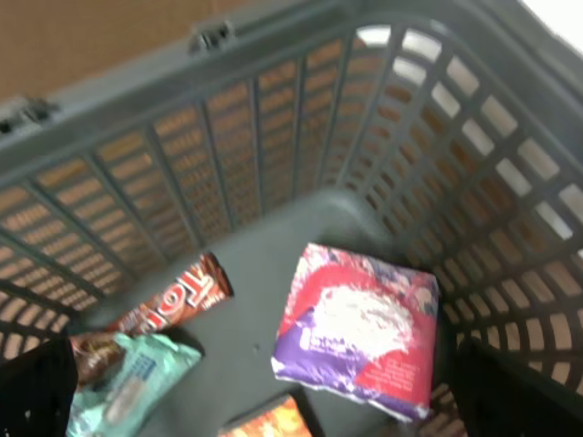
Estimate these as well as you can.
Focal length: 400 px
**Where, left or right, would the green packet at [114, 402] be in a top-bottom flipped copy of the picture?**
Left

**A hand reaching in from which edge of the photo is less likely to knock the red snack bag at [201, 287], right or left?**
Right

